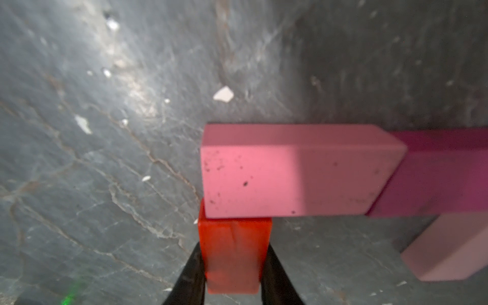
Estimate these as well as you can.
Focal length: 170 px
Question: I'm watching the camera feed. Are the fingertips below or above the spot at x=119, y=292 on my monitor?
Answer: Above.

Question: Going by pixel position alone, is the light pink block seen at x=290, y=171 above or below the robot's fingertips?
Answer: Above.

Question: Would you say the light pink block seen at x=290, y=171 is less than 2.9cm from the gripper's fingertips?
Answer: Nope.

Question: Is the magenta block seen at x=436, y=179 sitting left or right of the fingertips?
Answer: Right.

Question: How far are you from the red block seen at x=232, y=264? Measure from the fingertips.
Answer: 0.016m.

